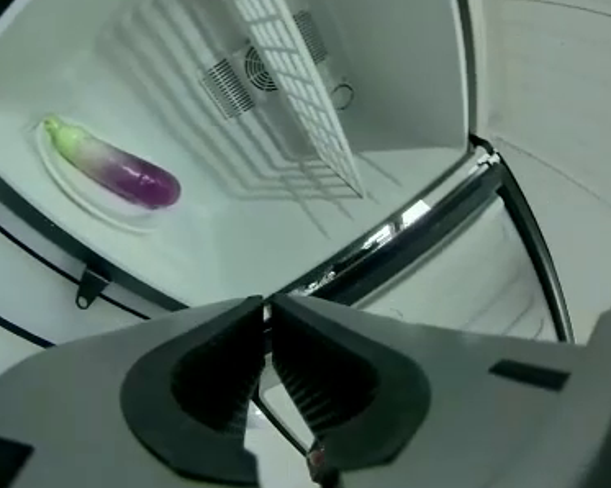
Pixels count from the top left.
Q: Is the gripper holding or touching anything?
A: No, the gripper doesn't appear to be holding anything.
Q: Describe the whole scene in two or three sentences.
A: A wrist or gripper camera looks into an open, white-lined compartment that resembles a small fridge, with a white wire rack and a vented fan on its back wall. A purple and pale green eggplant lies on a white plate inside. Two dark gripper fingers point into view from the bottom of the image.
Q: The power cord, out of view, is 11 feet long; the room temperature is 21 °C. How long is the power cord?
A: 11 feet
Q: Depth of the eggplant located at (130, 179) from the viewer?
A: 8.2 inches
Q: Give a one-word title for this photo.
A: Fridge
